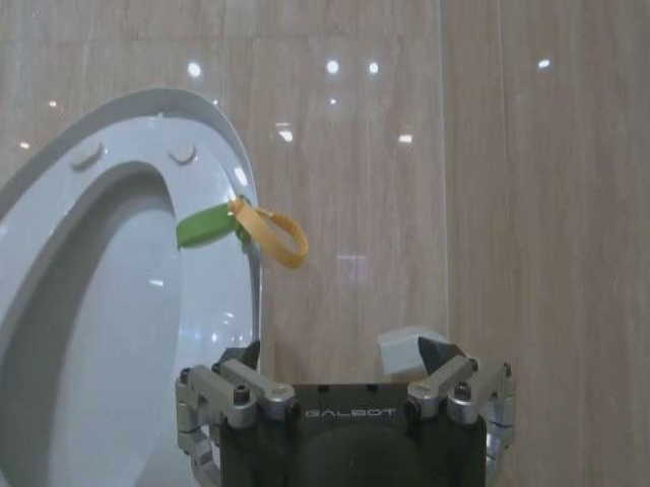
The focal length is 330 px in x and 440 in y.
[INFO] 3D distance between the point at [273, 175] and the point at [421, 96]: 34.0 centimetres
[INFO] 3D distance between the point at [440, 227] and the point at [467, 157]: 13.0 centimetres
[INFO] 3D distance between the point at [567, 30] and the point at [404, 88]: 40.5 centimetres
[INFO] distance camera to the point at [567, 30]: 32.1 centimetres
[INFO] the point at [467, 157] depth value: 56.6 centimetres
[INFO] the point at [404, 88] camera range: 70.8 centimetres
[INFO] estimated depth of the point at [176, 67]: 75.4 centimetres
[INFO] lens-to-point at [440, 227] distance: 66.3 centimetres
